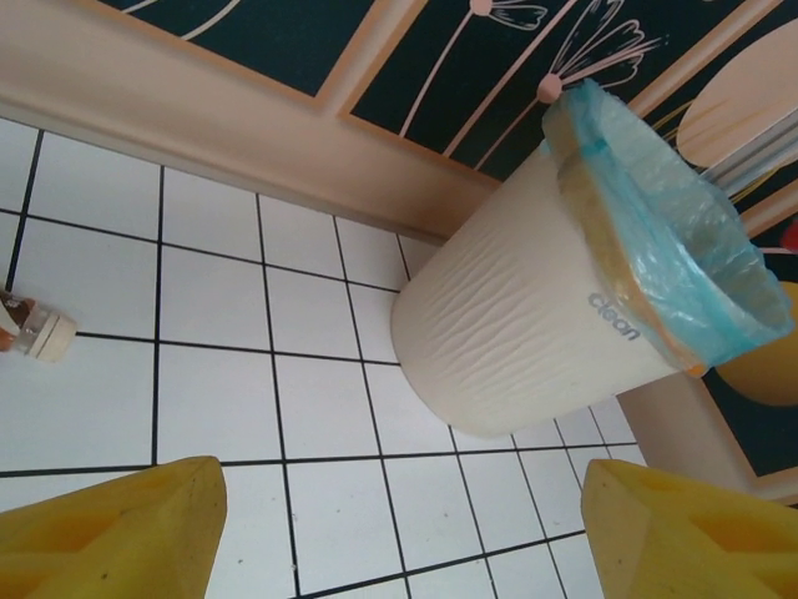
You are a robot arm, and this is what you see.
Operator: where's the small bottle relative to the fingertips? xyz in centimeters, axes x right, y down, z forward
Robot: (-23.6, -1.6, 22.3)
